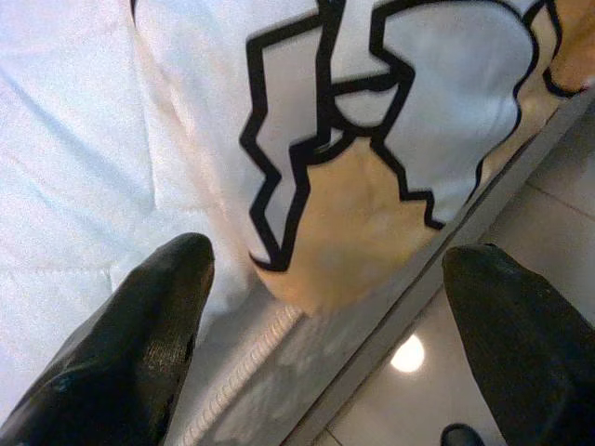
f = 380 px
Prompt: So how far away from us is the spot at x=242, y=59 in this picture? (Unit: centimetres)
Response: 11 cm

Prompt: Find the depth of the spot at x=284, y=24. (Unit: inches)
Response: 4 in

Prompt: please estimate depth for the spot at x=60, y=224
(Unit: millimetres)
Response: 156 mm

